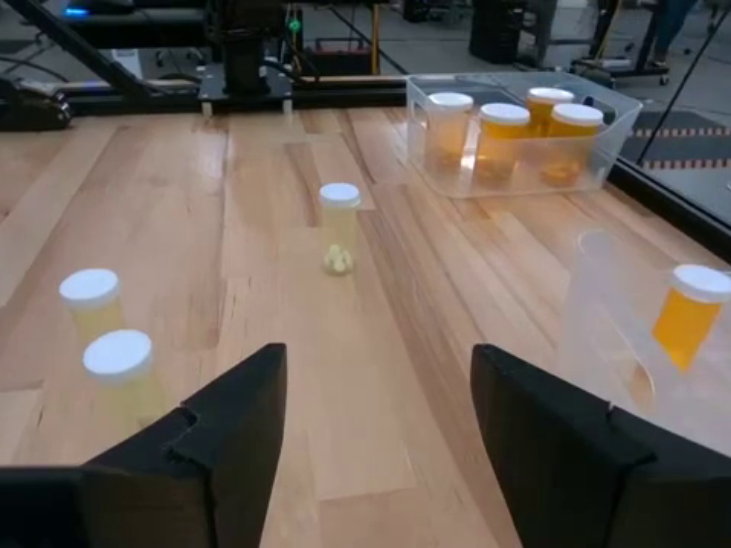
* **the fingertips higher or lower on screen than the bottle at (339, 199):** lower
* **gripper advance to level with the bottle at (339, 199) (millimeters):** 229
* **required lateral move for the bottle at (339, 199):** left
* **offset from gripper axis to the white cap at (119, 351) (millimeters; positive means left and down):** [103, 46]
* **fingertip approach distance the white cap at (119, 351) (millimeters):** 84
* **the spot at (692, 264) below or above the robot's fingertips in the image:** above
